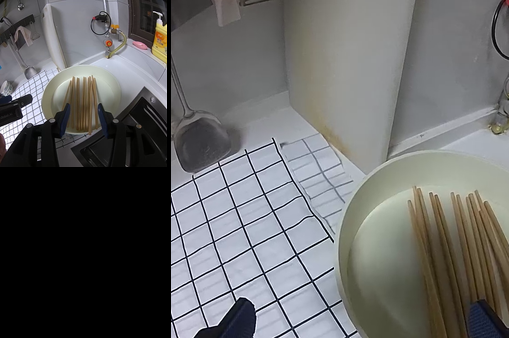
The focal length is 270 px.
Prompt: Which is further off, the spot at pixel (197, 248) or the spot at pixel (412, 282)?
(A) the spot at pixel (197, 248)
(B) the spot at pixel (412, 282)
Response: A

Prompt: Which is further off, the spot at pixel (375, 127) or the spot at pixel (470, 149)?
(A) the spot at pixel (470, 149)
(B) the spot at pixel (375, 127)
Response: A

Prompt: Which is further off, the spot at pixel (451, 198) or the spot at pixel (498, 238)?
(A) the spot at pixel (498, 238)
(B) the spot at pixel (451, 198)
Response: B

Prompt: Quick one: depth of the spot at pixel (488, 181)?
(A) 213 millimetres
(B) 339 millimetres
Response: B

